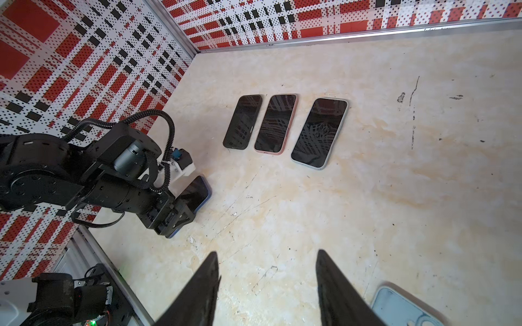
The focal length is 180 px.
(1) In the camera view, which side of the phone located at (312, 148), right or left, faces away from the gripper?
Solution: right
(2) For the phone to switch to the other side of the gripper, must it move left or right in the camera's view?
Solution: left
